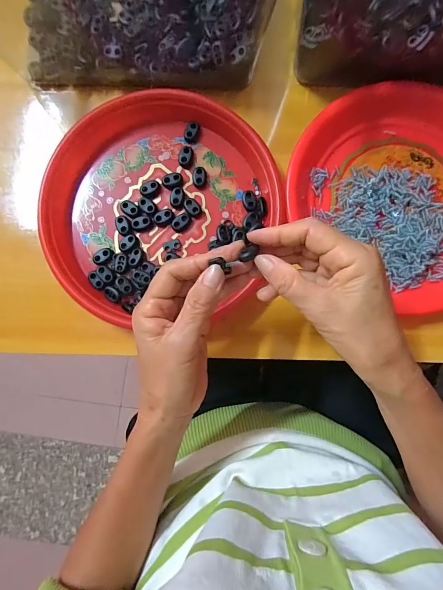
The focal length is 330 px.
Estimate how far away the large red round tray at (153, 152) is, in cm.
34.4
